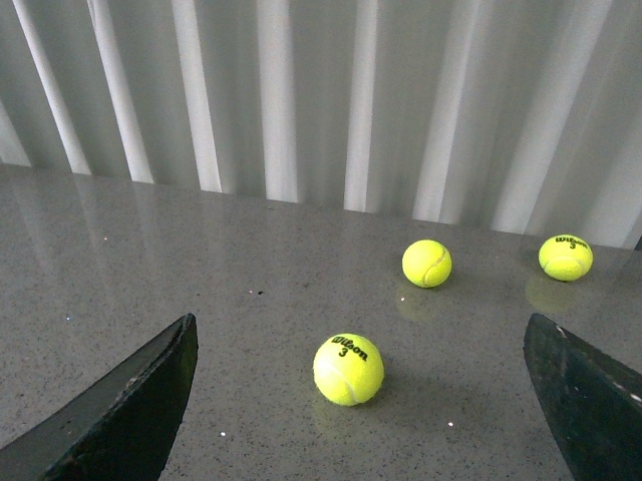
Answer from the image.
Q1. the tennis ball how wide
Use centimeters. Round it.
A1. 7

